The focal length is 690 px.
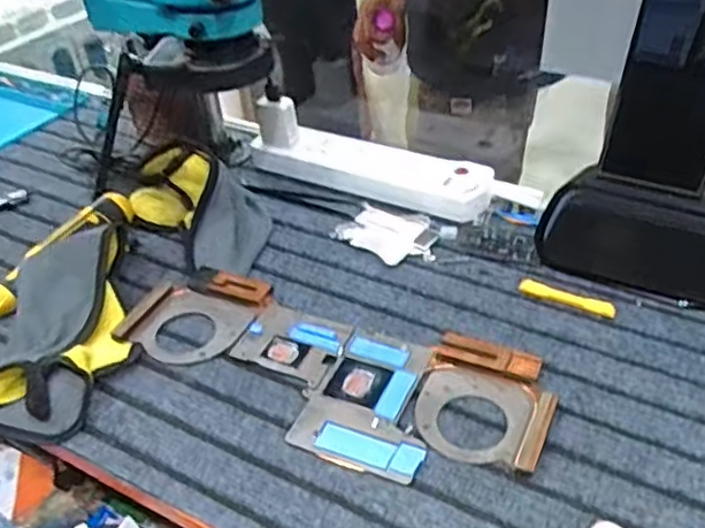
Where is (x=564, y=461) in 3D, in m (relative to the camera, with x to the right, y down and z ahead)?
(0.143, 0.134, 0.450)

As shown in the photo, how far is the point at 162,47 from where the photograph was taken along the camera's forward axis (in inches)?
28.34

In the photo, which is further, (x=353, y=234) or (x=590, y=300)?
(x=353, y=234)

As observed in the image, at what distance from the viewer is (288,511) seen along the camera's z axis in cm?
43.5

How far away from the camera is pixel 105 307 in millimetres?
579

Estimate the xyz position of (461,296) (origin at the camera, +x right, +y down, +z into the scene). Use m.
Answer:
(0.095, 0.029, 0.595)

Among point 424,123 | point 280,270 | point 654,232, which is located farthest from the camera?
point 424,123

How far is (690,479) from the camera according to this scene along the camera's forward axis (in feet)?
1.420

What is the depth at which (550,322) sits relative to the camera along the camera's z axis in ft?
1.838

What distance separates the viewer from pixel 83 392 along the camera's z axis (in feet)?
1.668

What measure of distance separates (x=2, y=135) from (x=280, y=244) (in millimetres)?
530

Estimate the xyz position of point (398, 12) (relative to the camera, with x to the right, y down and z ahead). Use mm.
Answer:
(74, -395, 1146)

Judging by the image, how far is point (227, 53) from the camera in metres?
0.677

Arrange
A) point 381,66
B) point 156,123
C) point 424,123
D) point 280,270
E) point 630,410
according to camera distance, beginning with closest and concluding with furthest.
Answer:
point 630,410 → point 280,270 → point 156,123 → point 424,123 → point 381,66

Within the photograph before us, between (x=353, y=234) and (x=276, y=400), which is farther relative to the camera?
(x=353, y=234)

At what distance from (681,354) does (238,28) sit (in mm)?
471

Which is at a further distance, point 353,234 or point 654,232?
point 353,234

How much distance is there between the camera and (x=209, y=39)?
0.642 metres

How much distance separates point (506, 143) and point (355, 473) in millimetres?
414

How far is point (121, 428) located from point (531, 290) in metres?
0.351

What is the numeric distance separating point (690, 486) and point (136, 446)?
0.379m

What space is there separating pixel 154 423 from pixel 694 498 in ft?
1.231

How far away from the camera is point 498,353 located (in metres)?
0.523
